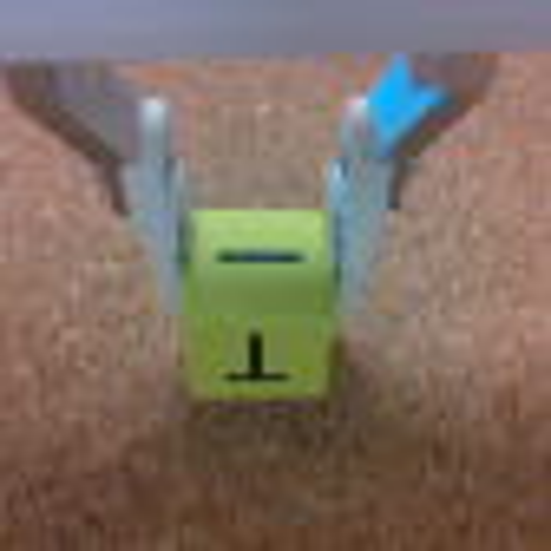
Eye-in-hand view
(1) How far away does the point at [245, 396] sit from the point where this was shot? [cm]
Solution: The camera is 19.1 centimeters from the point at [245, 396].
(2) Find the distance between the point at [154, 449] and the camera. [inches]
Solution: 7.5 inches.
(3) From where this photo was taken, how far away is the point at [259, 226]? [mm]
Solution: I'd estimate 182 millimeters.
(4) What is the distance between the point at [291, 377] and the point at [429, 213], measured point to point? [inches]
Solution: Straight line: 3.3 inches.
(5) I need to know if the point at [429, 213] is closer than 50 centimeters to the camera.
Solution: Yes
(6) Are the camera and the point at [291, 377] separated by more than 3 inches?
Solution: Yes
